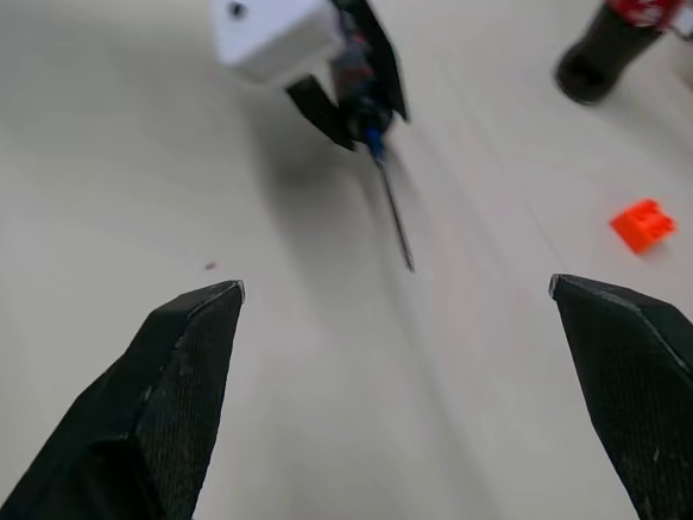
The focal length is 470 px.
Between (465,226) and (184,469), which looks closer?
(184,469)

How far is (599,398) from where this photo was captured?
8.3cm

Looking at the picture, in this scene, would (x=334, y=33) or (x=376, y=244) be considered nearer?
(x=334, y=33)

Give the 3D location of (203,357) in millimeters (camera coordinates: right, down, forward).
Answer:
(-24, 16, 79)

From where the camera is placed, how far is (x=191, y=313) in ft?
0.250

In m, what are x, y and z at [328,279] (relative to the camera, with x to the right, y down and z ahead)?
(-0.010, 0.011, 0.275)

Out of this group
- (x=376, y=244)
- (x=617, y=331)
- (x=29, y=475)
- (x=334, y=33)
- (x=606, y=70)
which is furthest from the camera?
(x=606, y=70)

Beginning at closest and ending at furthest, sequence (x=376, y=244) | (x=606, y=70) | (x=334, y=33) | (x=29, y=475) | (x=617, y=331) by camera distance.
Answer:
(x=29, y=475) → (x=617, y=331) → (x=334, y=33) → (x=376, y=244) → (x=606, y=70)

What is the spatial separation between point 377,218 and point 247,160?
91mm

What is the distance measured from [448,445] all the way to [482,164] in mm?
209

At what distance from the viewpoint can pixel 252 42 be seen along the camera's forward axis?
16.6 centimetres

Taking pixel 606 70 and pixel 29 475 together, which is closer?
pixel 29 475

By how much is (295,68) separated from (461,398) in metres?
0.185

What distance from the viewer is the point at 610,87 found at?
1.357 ft

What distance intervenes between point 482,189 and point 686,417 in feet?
0.963

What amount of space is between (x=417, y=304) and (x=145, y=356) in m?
0.225

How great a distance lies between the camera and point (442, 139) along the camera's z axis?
356 millimetres

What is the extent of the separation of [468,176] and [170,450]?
1.027 ft

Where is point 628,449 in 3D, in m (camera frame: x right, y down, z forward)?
(0.045, 0.030, 0.074)

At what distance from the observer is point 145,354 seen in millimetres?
67

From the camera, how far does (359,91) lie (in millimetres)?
253

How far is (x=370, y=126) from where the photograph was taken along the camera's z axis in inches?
10.45

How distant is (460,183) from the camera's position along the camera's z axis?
0.337 m
